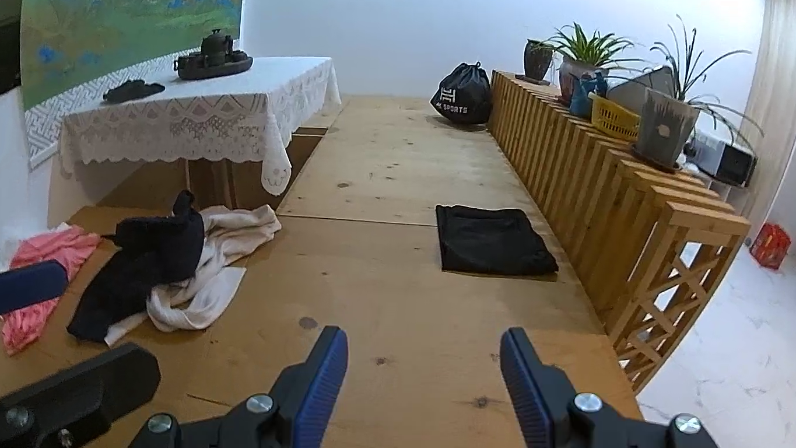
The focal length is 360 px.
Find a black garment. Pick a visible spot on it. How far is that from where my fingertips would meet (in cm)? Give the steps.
Where the fingertips would meet: at (426, 336), depth ≈ 12.9 cm
Black garment: at (500, 242), depth ≈ 77.1 cm
Ahead = object depth - fingertip depth = 77.1 - 12.9 = 64.2 cm
Right of the fingertips ≈ 16.8 cm
Down from the fingertips ≈ -2.6 cm
Distance = √(ahead² + right² + down²) = √(64.2² + 16.8² + (-2.6)²) = 66.4 cm
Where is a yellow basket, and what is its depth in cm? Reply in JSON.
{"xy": [617, 121], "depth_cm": 71.1}
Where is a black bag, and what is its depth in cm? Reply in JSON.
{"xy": [465, 95], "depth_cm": 147.3}
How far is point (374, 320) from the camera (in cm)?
56.8
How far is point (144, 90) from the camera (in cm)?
62.2
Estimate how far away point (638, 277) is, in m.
0.518
